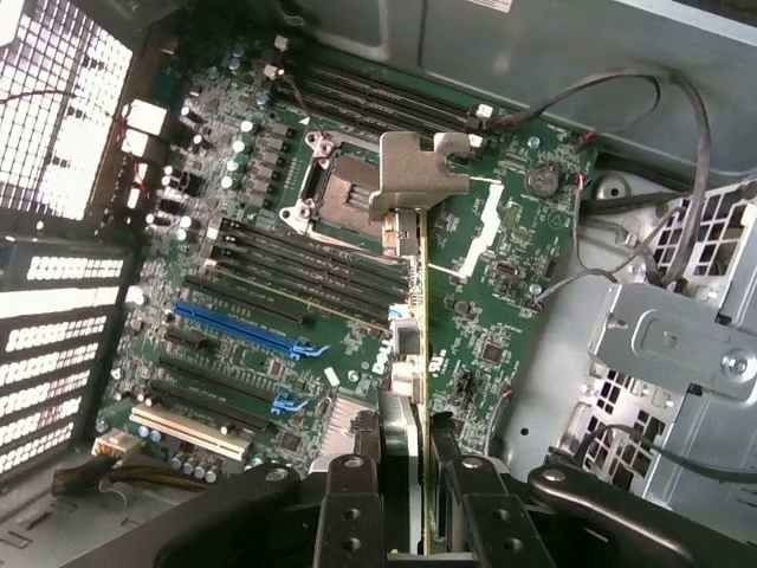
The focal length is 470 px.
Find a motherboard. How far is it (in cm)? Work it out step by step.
Pixel: (282, 307)
Endpoints: (146, 226), (531, 345)
Span in the image = √((531 − 146)² + (345 − 226)²) = 403 px
Real span ≈ 28.9 cm
Distance from the camera = focal length × real span ÷ span in the image = 470 × 28.9 ÷ 403 = 33.7 cm
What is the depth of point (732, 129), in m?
0.252
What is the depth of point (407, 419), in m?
0.140
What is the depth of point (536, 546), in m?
0.073
